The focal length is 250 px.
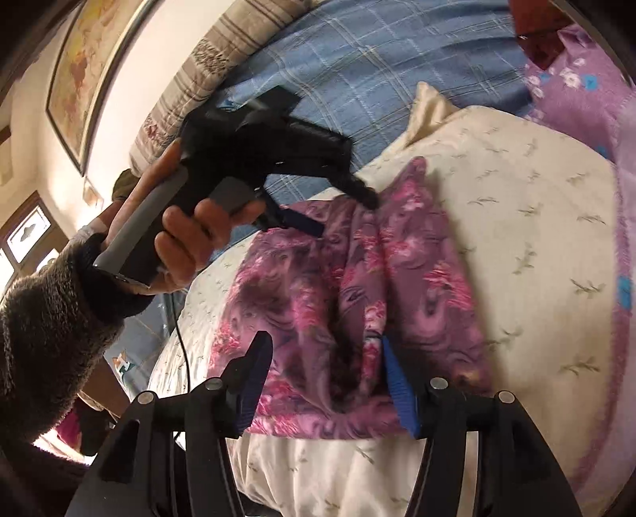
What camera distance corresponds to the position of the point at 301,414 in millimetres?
130

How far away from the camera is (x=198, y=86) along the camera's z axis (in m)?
0.410

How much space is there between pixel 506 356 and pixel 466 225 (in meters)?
0.114

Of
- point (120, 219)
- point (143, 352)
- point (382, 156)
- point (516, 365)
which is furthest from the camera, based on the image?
point (143, 352)

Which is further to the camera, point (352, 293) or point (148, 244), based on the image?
point (352, 293)

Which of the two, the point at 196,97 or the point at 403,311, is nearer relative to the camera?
the point at 403,311

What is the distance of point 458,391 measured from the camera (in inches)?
2.69

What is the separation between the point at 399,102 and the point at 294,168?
0.329 meters

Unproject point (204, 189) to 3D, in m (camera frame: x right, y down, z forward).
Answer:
(-0.078, -0.055, 0.144)

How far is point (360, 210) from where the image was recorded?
0.224 m

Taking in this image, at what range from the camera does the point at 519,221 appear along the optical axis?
0.135 m

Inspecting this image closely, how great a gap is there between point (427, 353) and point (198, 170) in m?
0.180

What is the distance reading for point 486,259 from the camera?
14.4 cm

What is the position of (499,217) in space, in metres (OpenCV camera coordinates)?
(0.140, -0.043, 0.151)

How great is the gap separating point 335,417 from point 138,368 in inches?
25.09

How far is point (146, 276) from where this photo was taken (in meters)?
0.120

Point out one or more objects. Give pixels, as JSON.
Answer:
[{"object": "pink floral garment", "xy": [318, 286]}]

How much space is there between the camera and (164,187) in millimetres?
130
